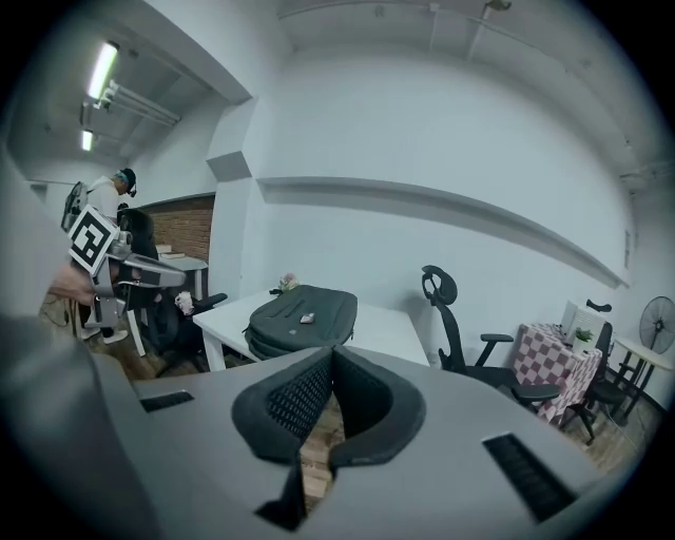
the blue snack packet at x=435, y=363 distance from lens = No blue snack packet in this image
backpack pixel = x=300, y=322
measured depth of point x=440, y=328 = 108.2 centimeters
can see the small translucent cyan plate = No
